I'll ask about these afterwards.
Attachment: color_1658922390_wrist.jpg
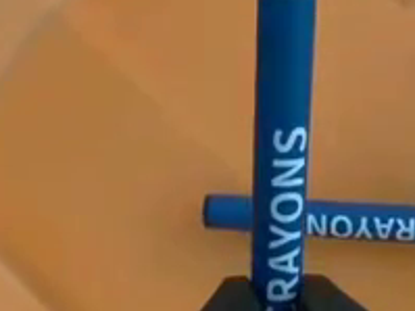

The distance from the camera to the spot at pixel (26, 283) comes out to 0.169 m.
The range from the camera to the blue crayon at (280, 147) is 0.094 m.
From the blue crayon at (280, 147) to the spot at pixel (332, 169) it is 0.060 m.
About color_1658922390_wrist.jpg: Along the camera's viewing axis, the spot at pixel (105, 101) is 0.163 m out.
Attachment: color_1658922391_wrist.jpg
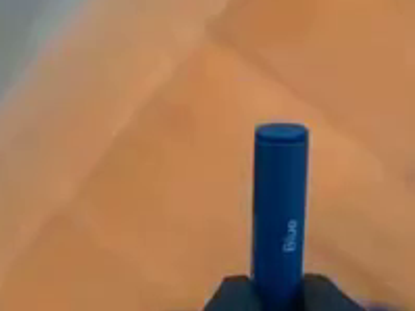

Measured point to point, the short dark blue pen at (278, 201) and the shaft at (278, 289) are 0.013 m apart.
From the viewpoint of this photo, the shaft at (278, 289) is 0.098 m away.
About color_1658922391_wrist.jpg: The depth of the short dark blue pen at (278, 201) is 0.096 m.
